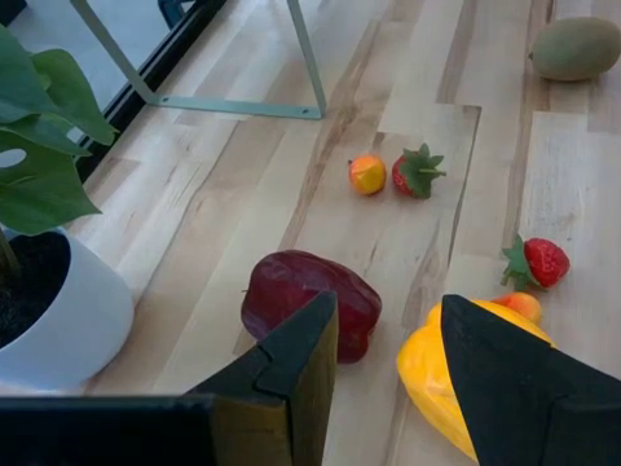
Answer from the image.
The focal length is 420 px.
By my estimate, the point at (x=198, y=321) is 12.4 inches from the camera.
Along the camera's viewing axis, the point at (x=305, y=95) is 17.0 inches out.
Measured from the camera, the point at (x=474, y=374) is 3.2 inches away.
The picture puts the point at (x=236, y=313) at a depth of 12.2 inches.
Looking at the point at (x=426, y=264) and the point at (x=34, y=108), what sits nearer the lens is the point at (x=34, y=108).
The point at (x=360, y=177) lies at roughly 12.8 inches from the camera.
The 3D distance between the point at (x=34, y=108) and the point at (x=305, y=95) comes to 10.9 inches.
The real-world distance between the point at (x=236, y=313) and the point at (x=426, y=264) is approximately 5.6 inches.
